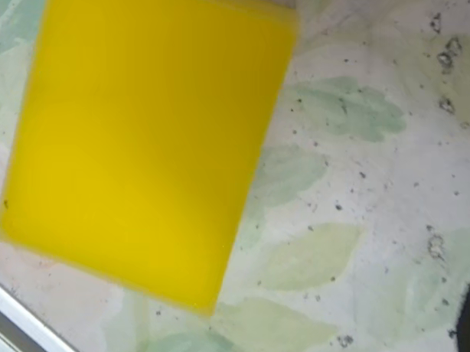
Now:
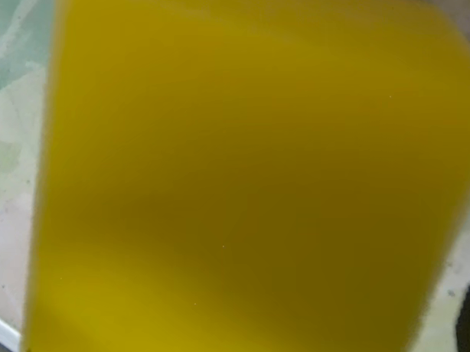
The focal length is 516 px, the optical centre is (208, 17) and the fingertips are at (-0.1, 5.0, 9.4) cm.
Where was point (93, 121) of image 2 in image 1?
[67, 43]
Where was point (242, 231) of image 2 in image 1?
[148, 111]
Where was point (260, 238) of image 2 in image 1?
[158, 115]
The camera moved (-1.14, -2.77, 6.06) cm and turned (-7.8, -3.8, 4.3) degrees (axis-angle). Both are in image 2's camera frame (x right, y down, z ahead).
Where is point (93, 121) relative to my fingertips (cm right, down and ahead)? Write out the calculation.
Match in image 1: (67, 43)
Lens distortion: small
Corrected for the turn = (67, 43) rotated by (7.8, 3.8, -4.3) degrees = (103, -18)
Parallax in y = -18 − 121 = -139 px
Pixels from centre = -18 − 17 = -35 px
Depth = (focal length × move down − pixels from centre × move ahead) ÷ parallax = (516 × (-2.77) − (-35) × 6.06) ÷ (-139) = (-1429.32 − (-212.1)) ÷ (-139) = -1217.22 ÷ (-139) = 8.8 cm
Right of the camera ≈ -2.0 cm
Down from the camera ≈ 1.6 cm
From the fingertips = (right, down, depth) − fingertips = (-2.0, 1.6, 8.8) − (-0.1, 5.0, 9.4) = (-1.9, -3.4, -0.6) cm
If I closed now, would that point be between the fingertips? no
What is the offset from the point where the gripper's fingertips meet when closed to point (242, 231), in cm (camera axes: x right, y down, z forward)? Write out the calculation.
Match in image 1: (148, 111)
Lens distortion: small
Corrected for the turn = (148, 111) rotated by (7.8, 3.8, -4.3) degrees = (188, 42)
Parallax in y = 42 − 231 = -189 px
Pixels from centre = 42 − 17 = 25 px
Depth = (focal length × move down − pixels from centre × move ahead) ÷ parallax = (516 × (-2.77) − 25 × 6.06) ÷ (-189) = (-1429.32 − 151.5) ÷ (-189) = -1580.82 ÷ (-189) = 8.4 cm
Right of the camera ≈ 0.5 cm
Down from the camera ≈ 3.2 cm
From the fingertips = (right, down, depth) − fingertips = (0.5, 3.2, 8.4) − (-0.1, 5.0, 9.4) = (0.6, -1.8, -1.0) cm
If I closed now, would that point be between the fingertips? no
